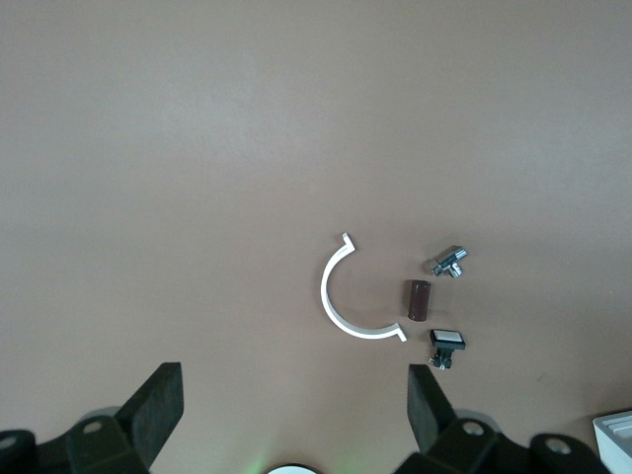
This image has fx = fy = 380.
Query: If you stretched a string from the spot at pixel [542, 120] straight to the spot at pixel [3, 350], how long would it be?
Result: Somewhere around 99.9 cm.
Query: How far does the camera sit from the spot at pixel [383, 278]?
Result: It's 62.7 cm away.
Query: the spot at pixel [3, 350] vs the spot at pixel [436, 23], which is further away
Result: the spot at pixel [3, 350]
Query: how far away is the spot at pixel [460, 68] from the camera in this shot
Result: Its depth is about 56.0 cm.
